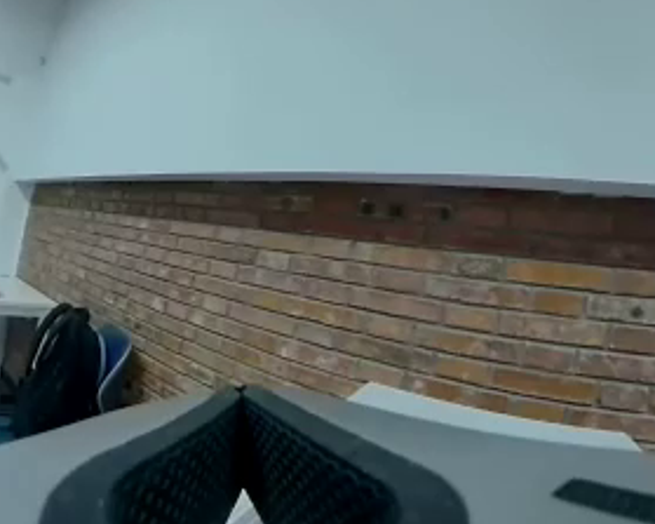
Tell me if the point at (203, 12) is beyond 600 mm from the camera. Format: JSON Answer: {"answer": true}
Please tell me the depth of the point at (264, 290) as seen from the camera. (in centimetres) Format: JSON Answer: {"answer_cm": 104.7}
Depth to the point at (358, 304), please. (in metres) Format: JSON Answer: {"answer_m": 0.939}
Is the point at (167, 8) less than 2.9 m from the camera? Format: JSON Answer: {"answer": true}
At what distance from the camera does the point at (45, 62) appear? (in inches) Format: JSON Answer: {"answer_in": 68.8}
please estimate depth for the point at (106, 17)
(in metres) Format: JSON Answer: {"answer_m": 1.436}
